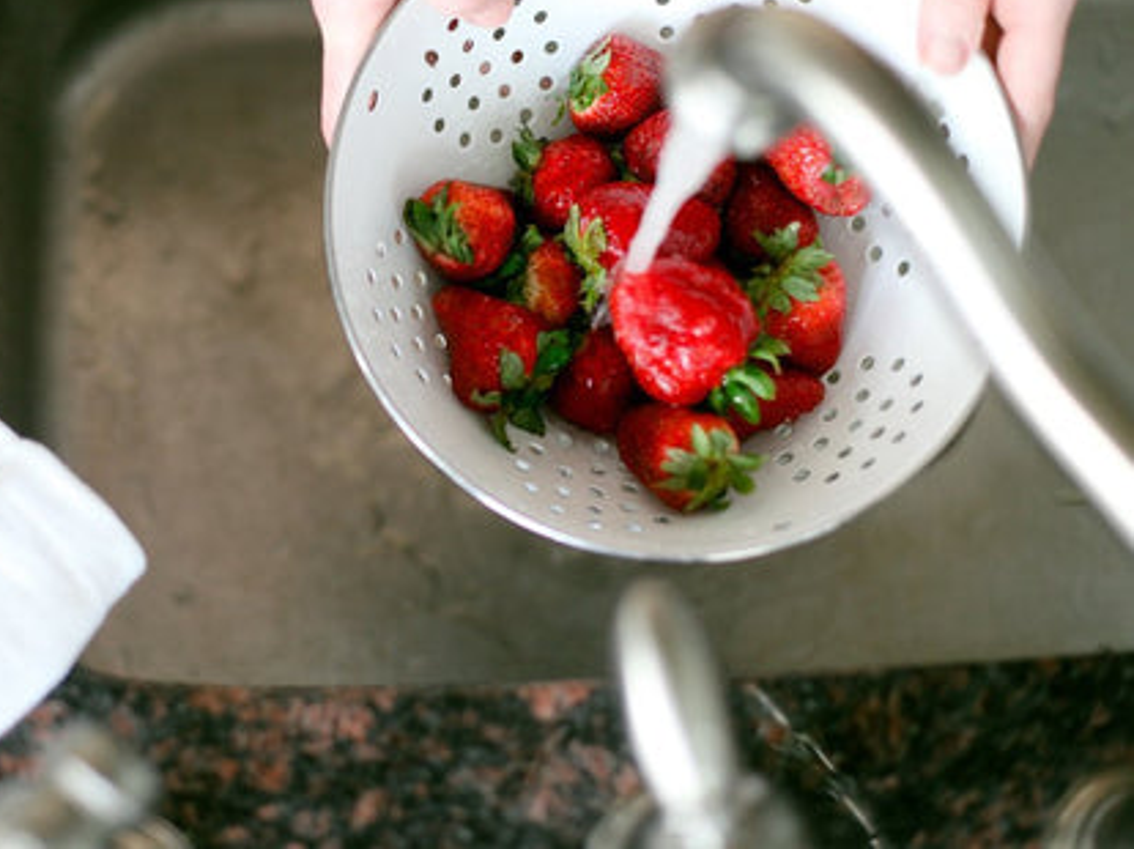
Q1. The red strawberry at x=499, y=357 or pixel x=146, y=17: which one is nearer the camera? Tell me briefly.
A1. Looks like the red strawberry at x=499, y=357.

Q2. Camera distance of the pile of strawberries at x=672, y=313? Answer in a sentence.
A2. Its depth is about 62.4 centimetres.

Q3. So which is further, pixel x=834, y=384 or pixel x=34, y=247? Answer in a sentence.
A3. Pixel x=34, y=247 is the more distant one.

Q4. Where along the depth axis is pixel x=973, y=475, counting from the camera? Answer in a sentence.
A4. The depth is 75.3 centimetres.

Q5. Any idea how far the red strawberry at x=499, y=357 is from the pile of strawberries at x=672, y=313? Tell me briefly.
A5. 5.7 centimetres or so.

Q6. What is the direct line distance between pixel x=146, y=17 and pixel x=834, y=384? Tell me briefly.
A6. roughly 32.1 centimetres

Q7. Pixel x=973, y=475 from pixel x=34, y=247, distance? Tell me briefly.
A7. Around 35.9 centimetres, point to point.

